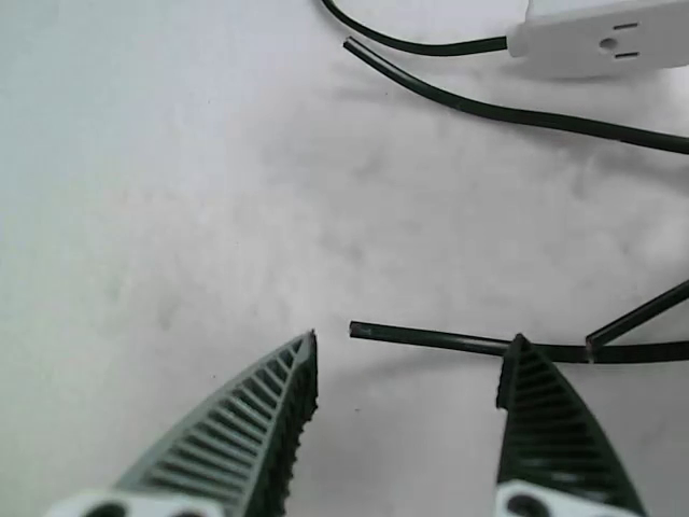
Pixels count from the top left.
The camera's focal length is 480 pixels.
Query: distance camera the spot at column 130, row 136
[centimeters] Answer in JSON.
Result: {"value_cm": 23.3}
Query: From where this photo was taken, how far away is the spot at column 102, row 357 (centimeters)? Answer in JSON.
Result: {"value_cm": 19.9}
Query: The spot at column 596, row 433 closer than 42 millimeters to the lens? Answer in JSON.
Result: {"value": false}
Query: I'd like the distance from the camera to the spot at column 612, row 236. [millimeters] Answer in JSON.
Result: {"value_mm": 151}
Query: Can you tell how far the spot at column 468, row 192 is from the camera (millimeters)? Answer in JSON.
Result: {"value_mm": 170}
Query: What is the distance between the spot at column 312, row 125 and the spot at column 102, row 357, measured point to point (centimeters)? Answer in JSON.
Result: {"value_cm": 12.8}
